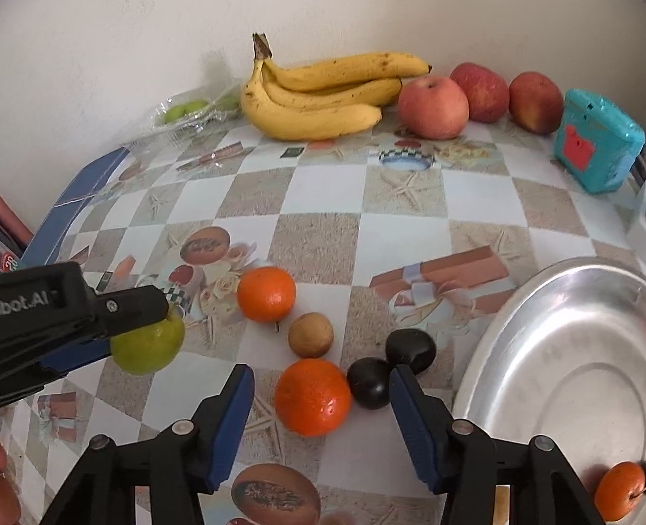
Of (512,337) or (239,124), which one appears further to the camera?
(239,124)

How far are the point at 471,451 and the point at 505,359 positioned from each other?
9.0 centimetres

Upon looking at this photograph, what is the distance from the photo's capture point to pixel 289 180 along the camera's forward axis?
0.848 ft

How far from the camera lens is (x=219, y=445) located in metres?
0.068

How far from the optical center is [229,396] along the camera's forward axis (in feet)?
0.288

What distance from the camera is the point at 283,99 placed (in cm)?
30.8

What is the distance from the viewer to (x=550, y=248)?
0.171 m

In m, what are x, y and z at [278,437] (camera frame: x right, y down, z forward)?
(-0.024, 0.096, 0.141)

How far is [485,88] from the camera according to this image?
241 mm

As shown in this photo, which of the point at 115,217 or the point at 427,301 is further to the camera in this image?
the point at 115,217

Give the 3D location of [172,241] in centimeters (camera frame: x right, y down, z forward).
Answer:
(-14.1, -2.2, 25.3)

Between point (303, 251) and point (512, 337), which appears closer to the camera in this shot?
point (512, 337)

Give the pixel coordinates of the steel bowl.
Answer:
(580, 373)

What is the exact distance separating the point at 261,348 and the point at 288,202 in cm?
12.3

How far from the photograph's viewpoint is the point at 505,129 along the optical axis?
0.878ft

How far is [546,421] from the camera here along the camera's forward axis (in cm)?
11.1

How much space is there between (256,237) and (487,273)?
17.2cm

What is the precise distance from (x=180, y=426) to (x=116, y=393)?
0.551 ft
